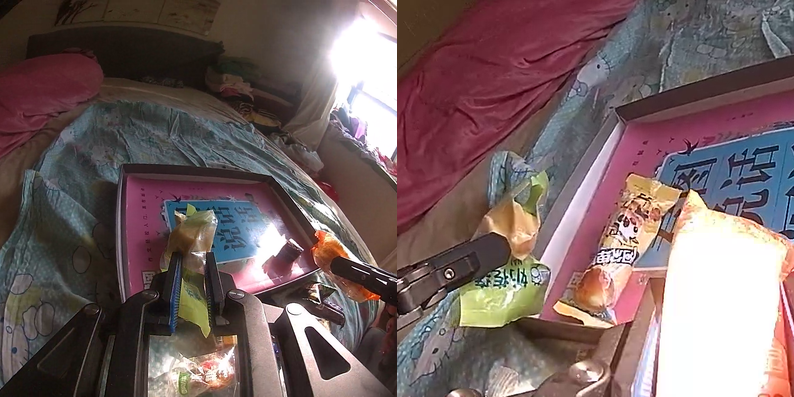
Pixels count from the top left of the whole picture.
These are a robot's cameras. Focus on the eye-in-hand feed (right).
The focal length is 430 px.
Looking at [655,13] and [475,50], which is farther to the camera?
[475,50]

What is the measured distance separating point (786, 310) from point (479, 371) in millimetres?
264

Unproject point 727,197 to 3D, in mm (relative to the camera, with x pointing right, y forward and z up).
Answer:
(87, 272, 1)

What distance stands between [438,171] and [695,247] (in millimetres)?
665

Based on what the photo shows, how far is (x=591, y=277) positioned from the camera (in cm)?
26.2

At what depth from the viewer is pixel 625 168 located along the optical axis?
1.237 feet

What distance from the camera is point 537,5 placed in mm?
780

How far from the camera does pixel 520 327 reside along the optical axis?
0.960 feet

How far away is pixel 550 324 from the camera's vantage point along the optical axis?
0.25 m

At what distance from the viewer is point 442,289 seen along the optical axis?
0.20 meters

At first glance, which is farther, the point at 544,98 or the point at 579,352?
the point at 544,98

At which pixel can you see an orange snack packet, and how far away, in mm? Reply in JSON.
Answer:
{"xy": [725, 347], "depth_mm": 99}

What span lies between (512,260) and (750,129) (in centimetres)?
20.0

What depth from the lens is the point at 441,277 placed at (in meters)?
0.20

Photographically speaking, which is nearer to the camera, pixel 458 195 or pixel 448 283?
pixel 448 283

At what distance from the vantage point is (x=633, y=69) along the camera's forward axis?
559 millimetres

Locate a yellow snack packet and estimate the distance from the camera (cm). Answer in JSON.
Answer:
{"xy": [614, 257], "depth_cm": 26.8}

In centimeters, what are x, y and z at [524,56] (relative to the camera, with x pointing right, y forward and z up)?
(-13.9, 73.8, 25.1)

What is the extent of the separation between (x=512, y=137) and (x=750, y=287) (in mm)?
633
